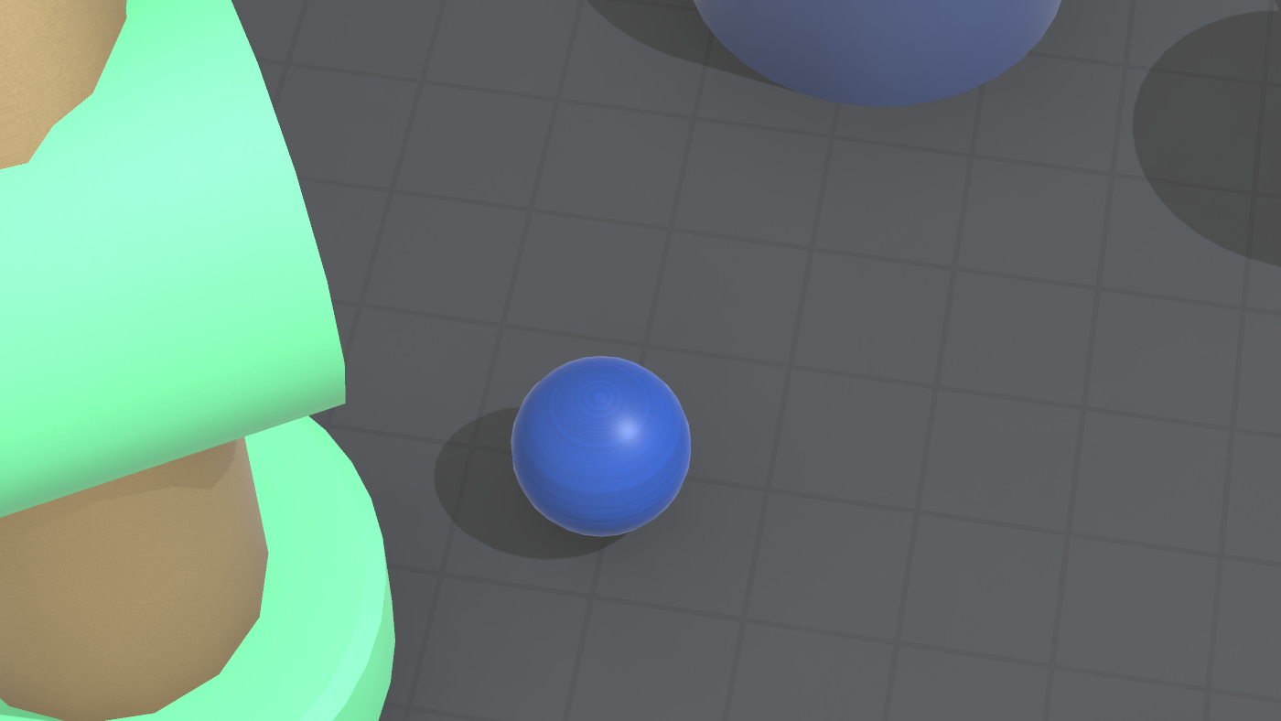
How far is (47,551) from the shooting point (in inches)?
24.06

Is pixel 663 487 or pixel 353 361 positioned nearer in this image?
pixel 663 487

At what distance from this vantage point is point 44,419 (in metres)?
0.56

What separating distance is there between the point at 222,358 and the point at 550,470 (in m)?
0.15

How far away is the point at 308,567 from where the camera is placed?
68.8 cm

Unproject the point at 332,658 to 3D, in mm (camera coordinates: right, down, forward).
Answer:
(-64, 62, 676)

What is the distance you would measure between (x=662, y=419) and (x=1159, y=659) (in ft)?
0.40

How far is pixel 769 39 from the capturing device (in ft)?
2.60

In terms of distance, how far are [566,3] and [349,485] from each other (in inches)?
6.77

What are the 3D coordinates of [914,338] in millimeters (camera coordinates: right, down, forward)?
(64, -5, 761)

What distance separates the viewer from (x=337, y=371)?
579 mm

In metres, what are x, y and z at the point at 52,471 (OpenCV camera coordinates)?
(-0.103, 0.019, 0.571)

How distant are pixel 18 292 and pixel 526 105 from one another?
0.884 feet

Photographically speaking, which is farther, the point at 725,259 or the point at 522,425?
the point at 725,259

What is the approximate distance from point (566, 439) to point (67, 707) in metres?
0.12

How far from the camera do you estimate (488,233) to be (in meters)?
0.78

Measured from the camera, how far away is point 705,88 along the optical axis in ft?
2.63

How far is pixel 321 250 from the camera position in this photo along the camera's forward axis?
0.78 metres

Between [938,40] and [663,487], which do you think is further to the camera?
[938,40]

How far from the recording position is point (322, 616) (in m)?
0.68
